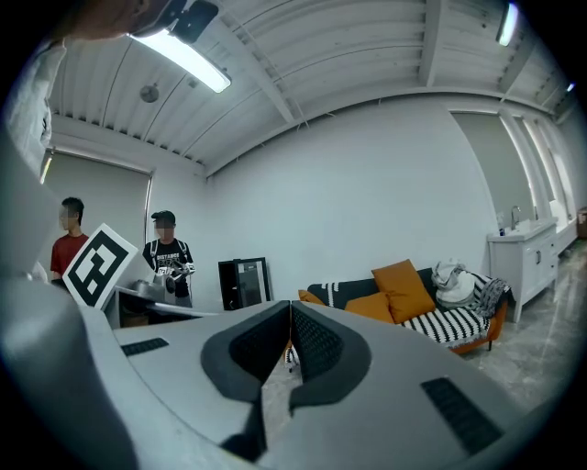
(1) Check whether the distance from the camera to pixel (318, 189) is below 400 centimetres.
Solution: Yes.
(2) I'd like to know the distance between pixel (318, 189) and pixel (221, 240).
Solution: Approximately 1765 millimetres.
